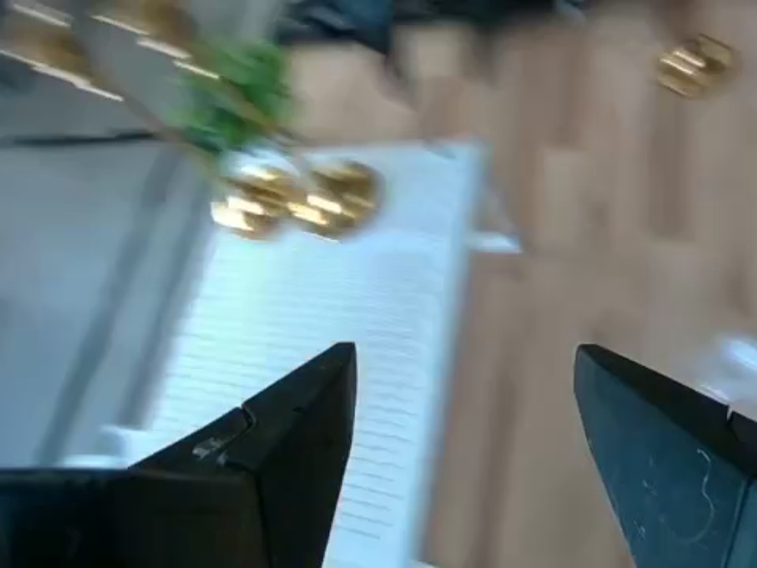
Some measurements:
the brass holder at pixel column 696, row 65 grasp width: 7.2 centimetres
